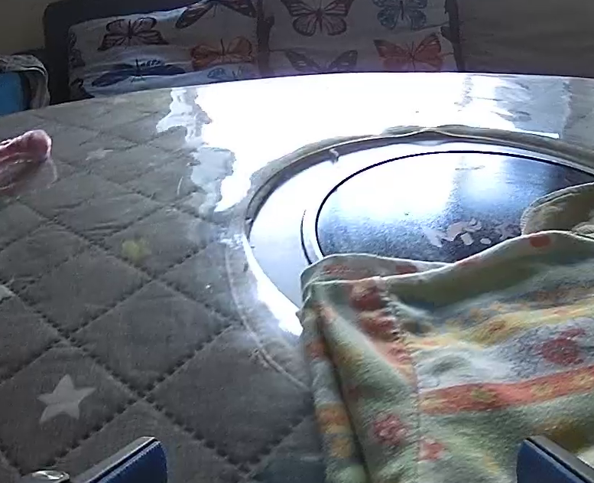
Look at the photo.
Give a pixel on a round dark inset, and its distance along the optical axis in cm. Answer: (416, 197), 34.0 cm
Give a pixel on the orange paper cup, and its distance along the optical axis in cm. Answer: orange paper cup not visible
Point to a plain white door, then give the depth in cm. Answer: not in view
